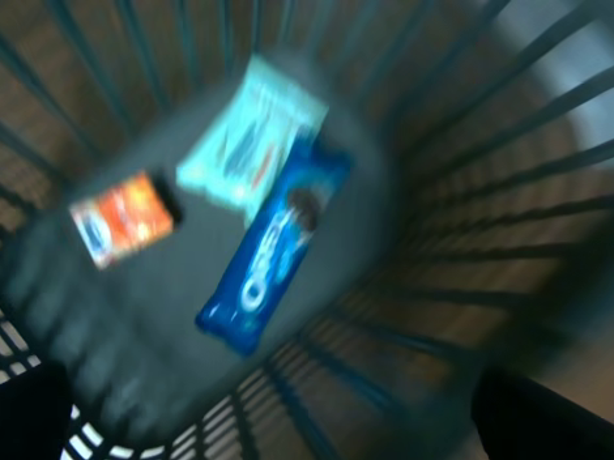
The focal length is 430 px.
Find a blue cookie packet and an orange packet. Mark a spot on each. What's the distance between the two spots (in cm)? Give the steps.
Blue cookie packet: pixel (273, 255), depth ≈ 37.2 cm
Orange packet: pixel (120, 218), depth ≈ 35.8 cm
Offset in the image plane ≈ 13.3 cm
Depth offset = 37.2 - 35.8 = 1.4 cm
Total distance = √(offset in the image plane² + depth offset²) = √(13.3² + 1.4²) = 13.4 cm
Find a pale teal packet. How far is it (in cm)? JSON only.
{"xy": [246, 137], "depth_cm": 39.4}
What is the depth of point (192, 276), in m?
0.387
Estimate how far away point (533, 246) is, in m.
0.232
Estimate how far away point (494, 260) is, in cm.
24.8
